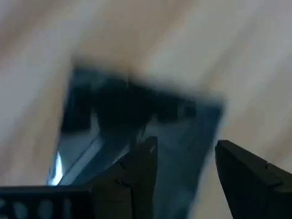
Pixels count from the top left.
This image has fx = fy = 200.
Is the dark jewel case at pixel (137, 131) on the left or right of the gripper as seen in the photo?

Left

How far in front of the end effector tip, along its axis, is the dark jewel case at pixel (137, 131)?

About 50 millimeters

